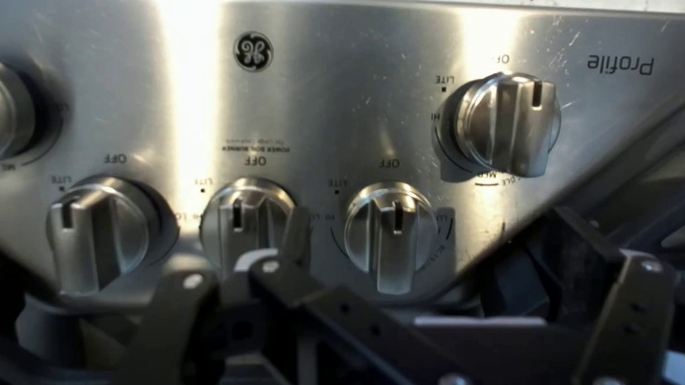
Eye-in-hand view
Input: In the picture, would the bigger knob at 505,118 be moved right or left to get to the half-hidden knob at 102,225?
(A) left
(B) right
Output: A
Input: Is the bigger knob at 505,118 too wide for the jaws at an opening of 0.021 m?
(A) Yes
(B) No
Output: A
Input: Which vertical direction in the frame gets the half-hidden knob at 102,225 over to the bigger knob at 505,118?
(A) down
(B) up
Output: B
